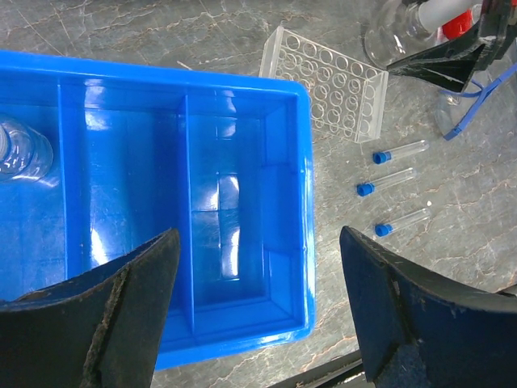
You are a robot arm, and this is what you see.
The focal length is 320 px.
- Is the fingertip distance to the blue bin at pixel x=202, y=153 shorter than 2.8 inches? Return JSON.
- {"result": false}
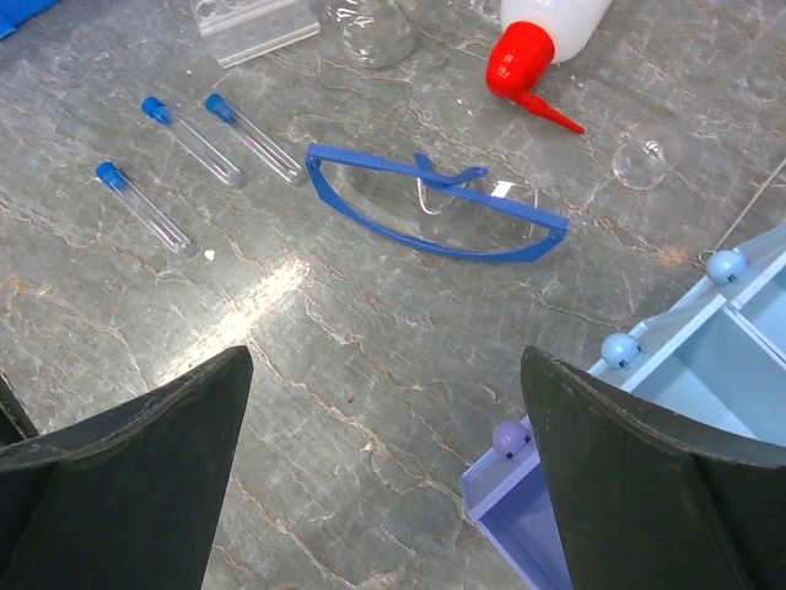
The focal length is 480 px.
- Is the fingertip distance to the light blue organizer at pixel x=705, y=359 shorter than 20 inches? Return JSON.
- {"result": true}
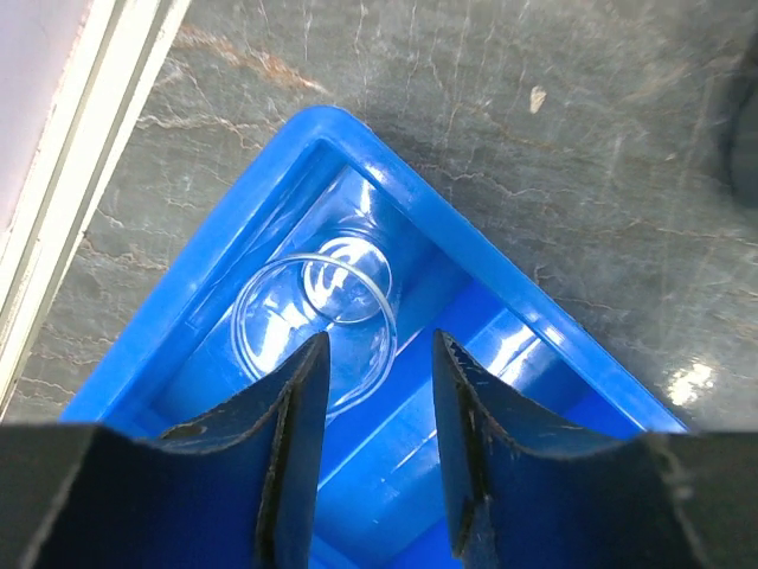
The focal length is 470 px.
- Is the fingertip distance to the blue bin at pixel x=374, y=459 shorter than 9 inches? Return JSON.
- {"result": true}
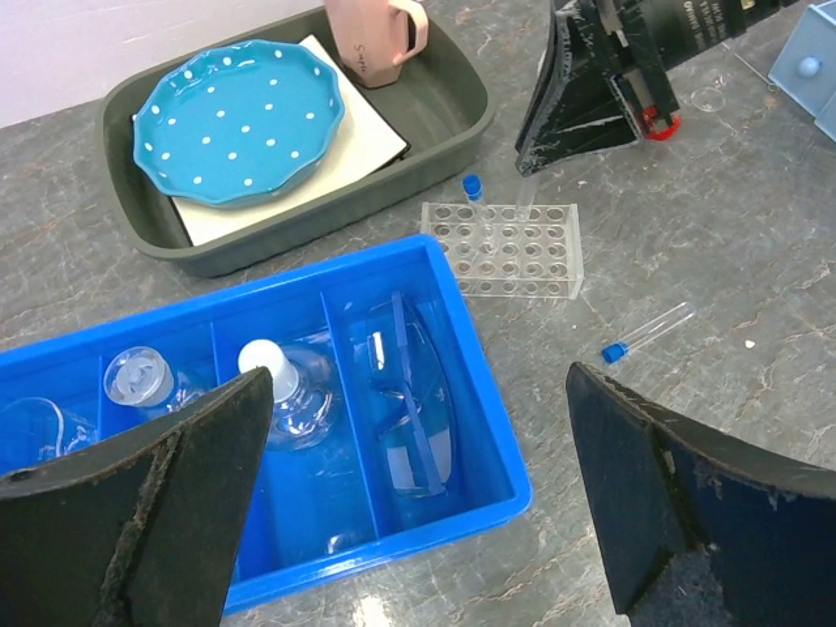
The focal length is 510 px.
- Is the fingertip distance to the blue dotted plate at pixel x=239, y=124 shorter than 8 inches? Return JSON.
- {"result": false}
